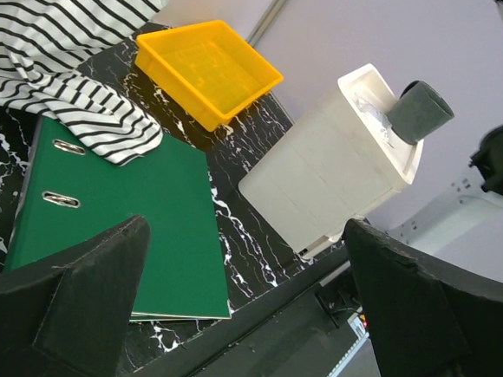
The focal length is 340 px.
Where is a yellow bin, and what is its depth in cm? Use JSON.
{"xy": [204, 64], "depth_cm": 87.3}
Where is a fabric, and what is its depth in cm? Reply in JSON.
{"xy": [46, 16], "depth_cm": 40.5}
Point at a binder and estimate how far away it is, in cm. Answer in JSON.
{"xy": [76, 194], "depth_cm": 39.7}
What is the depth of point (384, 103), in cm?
72.4
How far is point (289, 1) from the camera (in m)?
1.02
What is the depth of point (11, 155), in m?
0.45
